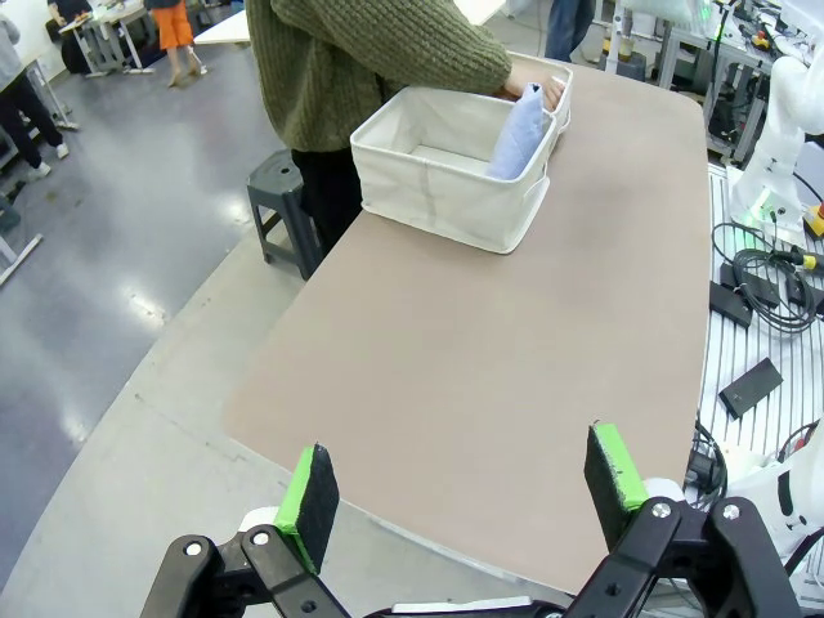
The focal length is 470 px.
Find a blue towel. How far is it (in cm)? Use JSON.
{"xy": [523, 130], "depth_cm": 65.7}
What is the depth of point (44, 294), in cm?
199.5
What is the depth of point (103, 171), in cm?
261.1
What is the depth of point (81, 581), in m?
1.17
